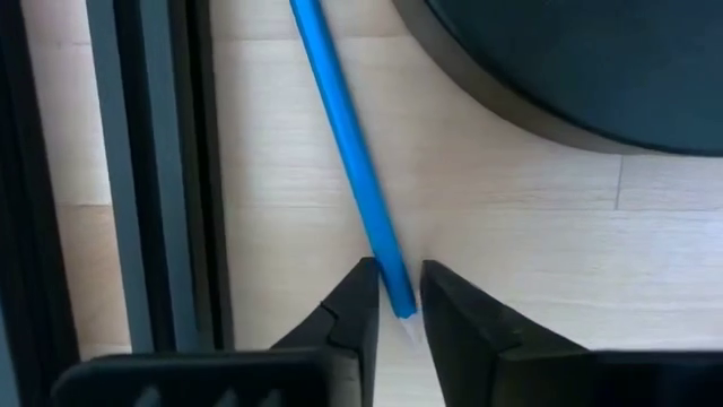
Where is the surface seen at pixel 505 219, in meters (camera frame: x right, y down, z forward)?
(0.039, 0.004, 0.100)

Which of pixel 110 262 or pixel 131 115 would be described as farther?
pixel 110 262

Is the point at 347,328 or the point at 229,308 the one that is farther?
the point at 229,308

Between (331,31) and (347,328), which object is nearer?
(347,328)

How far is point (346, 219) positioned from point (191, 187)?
41 mm

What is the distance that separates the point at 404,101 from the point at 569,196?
0.051 m

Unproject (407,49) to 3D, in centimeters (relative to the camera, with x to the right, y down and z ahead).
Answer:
(1.1, -4.0, 9.4)

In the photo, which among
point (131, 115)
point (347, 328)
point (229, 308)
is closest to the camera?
point (347, 328)

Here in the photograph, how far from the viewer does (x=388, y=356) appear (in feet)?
0.360

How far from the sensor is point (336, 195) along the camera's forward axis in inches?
4.01

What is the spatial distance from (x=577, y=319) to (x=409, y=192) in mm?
61

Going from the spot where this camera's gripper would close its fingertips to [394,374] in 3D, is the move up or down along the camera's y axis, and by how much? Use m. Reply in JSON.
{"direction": "down", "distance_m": 0.032}

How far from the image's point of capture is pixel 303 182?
0.334 ft

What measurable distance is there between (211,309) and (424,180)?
0.068m

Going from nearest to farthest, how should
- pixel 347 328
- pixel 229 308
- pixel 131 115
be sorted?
pixel 347 328, pixel 131 115, pixel 229 308

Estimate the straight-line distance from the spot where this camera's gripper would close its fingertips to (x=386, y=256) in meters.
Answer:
0.012

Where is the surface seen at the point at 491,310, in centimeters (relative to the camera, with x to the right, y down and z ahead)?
(2.5, 2.0, 7.2)

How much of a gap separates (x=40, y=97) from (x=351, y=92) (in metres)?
0.090

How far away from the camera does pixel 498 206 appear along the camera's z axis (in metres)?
0.100

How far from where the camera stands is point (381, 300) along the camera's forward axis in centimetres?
10.6

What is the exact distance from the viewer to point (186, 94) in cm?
8.5

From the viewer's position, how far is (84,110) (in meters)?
0.103

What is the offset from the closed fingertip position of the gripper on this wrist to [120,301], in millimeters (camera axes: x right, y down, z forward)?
(-86, 10, 3)

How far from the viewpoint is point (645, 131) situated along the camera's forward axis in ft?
0.244

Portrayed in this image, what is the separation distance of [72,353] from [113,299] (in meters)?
0.020

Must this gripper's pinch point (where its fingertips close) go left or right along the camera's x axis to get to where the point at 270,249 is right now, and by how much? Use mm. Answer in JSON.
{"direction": "left", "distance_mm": 37}

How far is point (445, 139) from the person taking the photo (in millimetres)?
97
